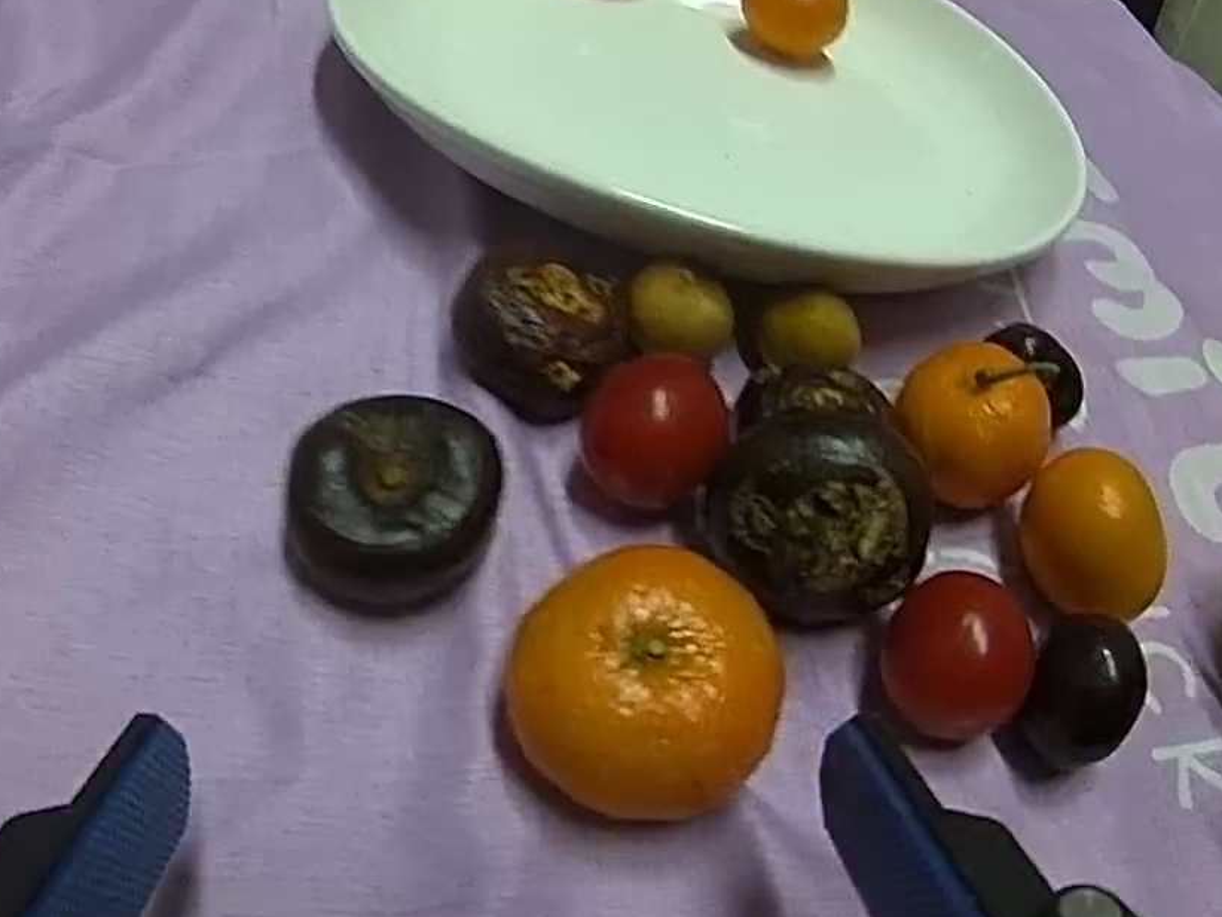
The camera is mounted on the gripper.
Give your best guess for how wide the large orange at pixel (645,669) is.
Approx. 1.7 in.
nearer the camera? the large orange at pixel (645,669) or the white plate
The large orange.
